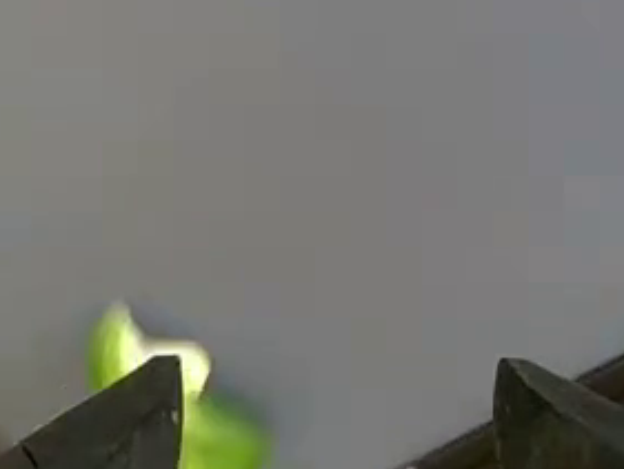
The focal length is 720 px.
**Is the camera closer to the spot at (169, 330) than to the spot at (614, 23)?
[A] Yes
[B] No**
[B]

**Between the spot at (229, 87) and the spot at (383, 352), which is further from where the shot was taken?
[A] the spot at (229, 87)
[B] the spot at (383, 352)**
[B]

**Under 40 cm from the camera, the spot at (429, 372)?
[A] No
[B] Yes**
[B]

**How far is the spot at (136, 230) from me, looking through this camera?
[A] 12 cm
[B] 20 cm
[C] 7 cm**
[B]

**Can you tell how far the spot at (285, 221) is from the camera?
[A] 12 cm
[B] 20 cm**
[B]

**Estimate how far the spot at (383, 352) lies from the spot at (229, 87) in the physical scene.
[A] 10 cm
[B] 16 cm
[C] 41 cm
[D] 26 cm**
[A]

